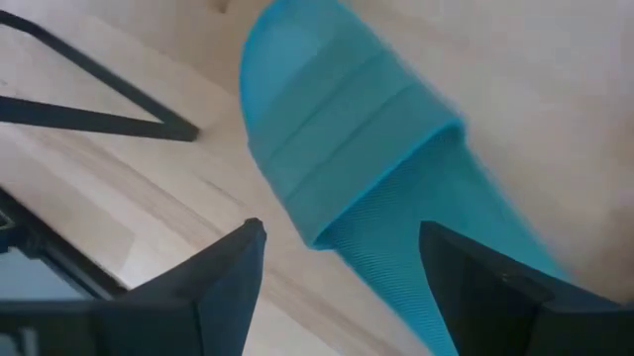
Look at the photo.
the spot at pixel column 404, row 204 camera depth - 16.8 cm
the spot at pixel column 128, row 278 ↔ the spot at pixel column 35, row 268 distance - 11.3 cm
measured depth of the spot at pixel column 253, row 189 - 23.8 cm
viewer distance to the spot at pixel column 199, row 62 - 24.9 cm
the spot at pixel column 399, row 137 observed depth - 15.0 cm
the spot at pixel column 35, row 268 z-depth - 30.6 cm
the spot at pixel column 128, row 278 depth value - 27.5 cm
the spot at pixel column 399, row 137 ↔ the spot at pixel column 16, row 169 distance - 37.4 cm
